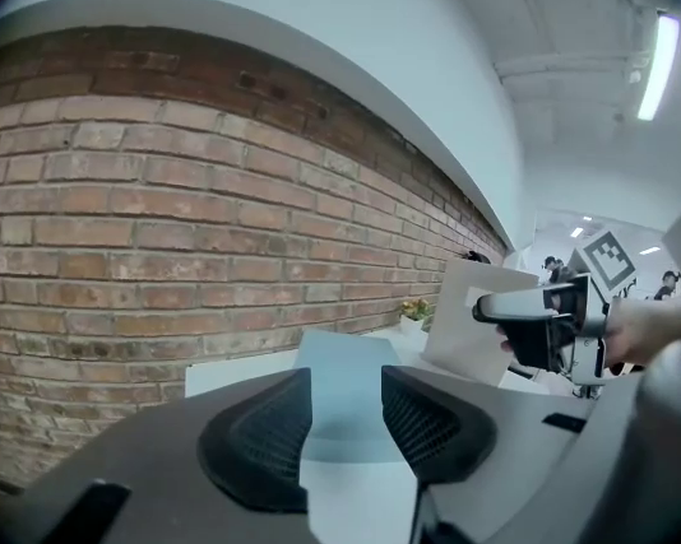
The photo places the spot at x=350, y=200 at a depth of 512 millimeters.
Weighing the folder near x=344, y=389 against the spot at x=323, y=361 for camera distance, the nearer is the folder near x=344, y=389.
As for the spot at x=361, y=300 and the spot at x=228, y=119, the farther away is the spot at x=361, y=300.
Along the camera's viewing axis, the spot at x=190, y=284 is 325 millimeters out.
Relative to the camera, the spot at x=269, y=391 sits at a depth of 75 millimeters.
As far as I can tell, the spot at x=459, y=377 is 454 millimeters from the camera.
